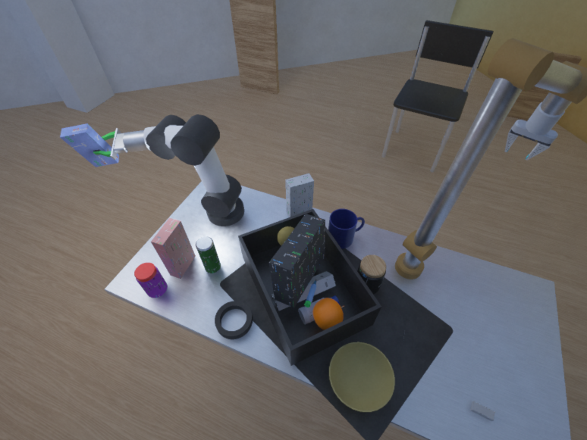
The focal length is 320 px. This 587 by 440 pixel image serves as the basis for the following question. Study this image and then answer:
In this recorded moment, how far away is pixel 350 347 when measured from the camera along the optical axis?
83.9cm

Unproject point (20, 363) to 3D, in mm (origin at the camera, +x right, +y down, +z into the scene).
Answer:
(-1318, 692, 1536)

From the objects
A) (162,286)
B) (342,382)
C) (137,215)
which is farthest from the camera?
(137,215)

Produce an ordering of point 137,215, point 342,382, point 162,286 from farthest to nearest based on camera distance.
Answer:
point 137,215 → point 162,286 → point 342,382

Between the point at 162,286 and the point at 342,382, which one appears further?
the point at 162,286

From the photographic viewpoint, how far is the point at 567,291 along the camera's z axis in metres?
1.771

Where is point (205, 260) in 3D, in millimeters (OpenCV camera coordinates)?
(-268, 122, 965)

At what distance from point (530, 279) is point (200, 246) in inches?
40.52

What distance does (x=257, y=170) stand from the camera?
244.6cm

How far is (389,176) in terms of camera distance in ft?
7.838

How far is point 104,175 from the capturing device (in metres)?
2.414

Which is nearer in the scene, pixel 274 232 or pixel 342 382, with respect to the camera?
pixel 342 382

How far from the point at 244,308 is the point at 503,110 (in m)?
0.777

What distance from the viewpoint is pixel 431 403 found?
0.787 metres

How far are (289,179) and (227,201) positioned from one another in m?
0.220

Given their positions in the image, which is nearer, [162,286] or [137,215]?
[162,286]

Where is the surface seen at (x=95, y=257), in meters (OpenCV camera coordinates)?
(-1.200, 0.225, 1.933)

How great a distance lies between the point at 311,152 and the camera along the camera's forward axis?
2581 mm

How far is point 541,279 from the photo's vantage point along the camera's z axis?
1011mm

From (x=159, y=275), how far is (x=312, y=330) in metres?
0.472

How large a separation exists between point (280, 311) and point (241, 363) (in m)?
0.756

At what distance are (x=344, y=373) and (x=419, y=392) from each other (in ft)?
0.623

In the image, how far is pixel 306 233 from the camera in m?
0.865
